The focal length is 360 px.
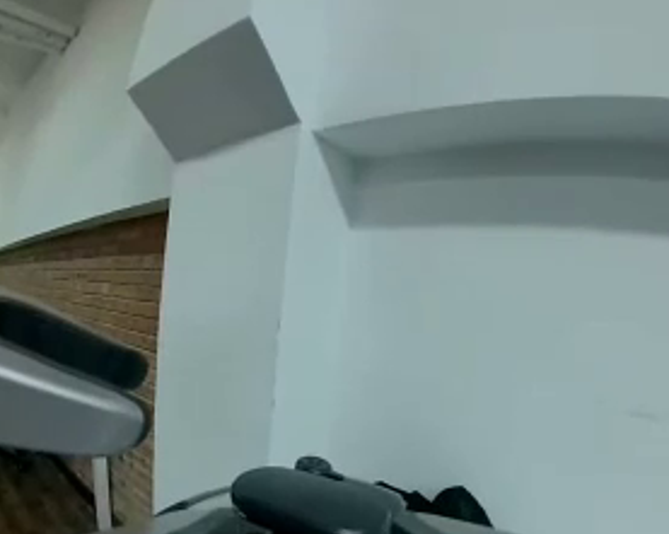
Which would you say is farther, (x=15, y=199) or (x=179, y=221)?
(x=15, y=199)

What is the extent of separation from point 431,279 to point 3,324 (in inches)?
25.02

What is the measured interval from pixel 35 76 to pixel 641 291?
3.947m

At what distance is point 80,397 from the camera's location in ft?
0.350

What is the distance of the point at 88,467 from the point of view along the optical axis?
1417 mm

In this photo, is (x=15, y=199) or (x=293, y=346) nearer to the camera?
(x=293, y=346)

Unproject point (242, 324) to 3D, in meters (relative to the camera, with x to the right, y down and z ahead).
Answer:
(-0.171, 0.105, 0.661)

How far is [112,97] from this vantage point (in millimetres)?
1310

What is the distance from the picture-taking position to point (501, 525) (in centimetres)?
51.3

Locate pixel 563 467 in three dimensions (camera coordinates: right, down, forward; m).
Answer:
(0.386, 0.315, 0.488)

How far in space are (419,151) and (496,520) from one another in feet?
2.327

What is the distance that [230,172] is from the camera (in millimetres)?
738

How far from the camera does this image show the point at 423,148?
0.704m

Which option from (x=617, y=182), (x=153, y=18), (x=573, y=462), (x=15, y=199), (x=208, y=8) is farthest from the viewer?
(x=15, y=199)

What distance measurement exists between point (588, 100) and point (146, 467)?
5.190 ft

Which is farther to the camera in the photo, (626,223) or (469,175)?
(469,175)

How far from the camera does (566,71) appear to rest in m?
0.452

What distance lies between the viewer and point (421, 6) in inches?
23.32

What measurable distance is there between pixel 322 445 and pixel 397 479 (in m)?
0.175

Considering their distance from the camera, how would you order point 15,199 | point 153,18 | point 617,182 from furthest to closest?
point 15,199 > point 153,18 > point 617,182

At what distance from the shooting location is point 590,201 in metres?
0.549

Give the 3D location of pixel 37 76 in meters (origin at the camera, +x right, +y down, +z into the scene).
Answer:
(-2.364, -1.667, 2.394)

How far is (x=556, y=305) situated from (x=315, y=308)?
428 millimetres
